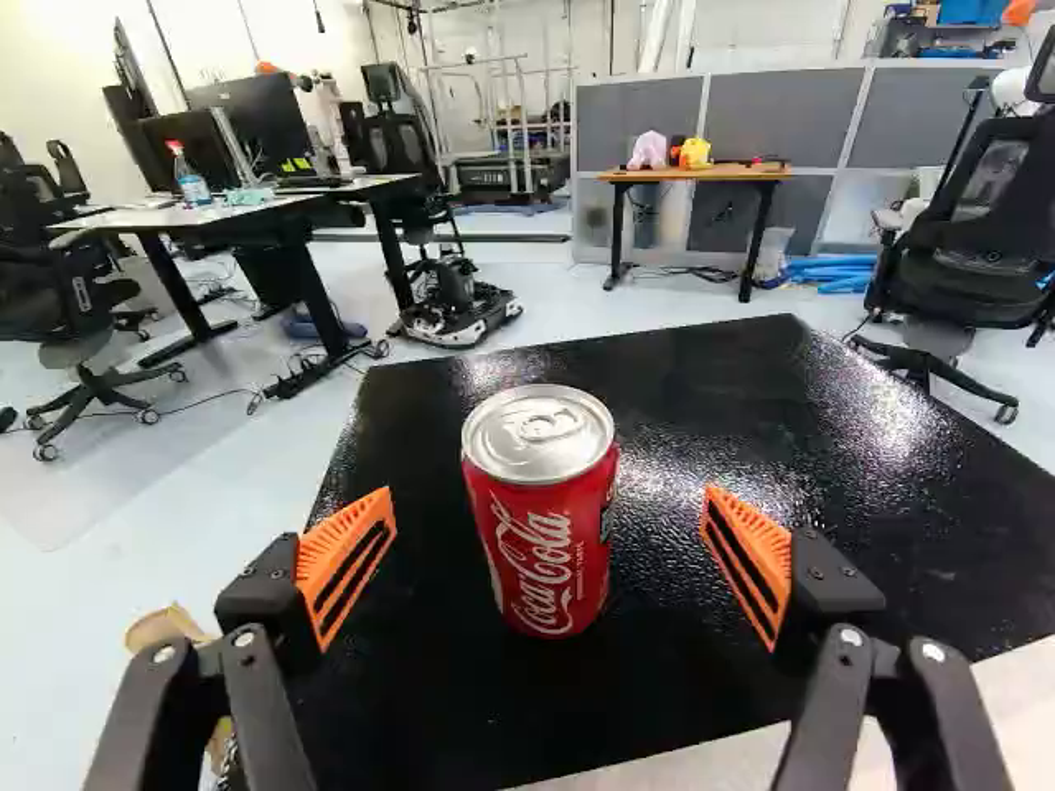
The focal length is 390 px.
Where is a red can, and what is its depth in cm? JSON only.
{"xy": [544, 534], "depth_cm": 13.8}
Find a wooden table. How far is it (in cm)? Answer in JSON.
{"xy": [709, 173], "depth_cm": 210.9}
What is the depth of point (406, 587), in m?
0.21
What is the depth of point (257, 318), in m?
2.67
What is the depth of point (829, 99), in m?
2.21
